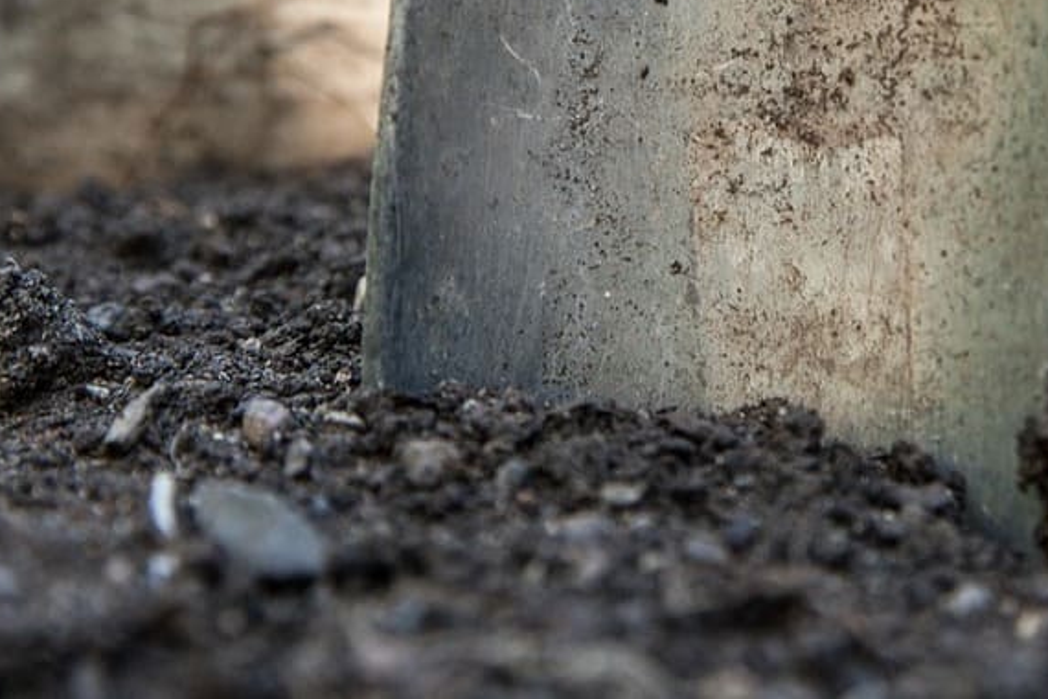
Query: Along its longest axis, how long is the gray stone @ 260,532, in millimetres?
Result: 16 millimeters
